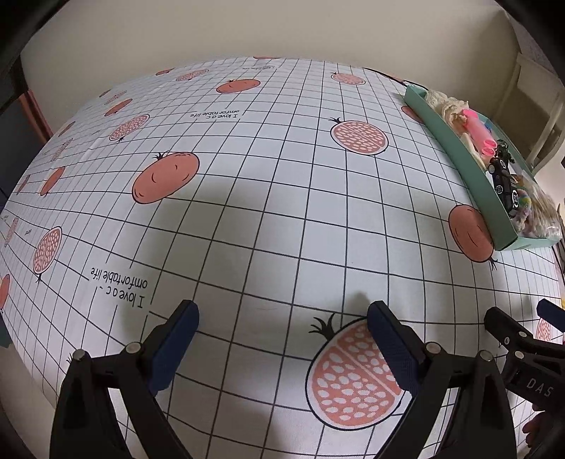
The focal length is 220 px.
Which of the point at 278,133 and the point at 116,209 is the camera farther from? point at 278,133
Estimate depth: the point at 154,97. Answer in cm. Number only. 28.3
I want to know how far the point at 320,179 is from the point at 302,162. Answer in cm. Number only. 2.4
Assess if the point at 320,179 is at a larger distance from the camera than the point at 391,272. Yes
